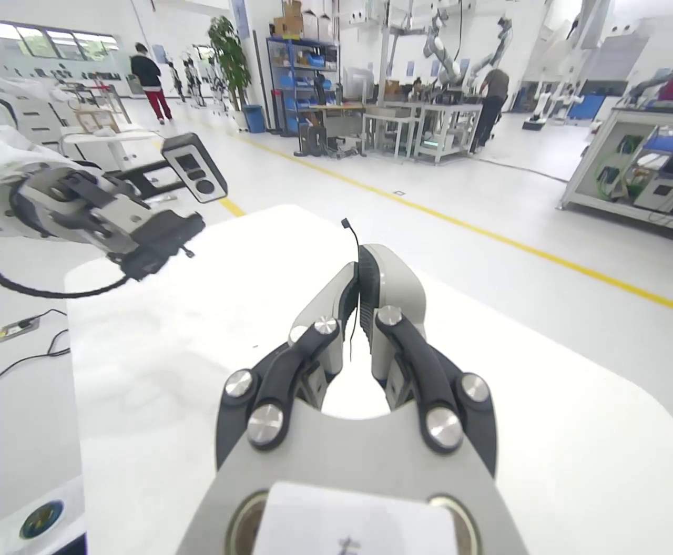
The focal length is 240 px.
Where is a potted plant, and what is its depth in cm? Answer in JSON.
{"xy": [225, 41], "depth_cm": 405.3}
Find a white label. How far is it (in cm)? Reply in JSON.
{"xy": [305, 519], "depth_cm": 4.5}
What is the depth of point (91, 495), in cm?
24.3
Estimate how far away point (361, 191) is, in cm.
277.9
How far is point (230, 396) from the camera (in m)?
0.069
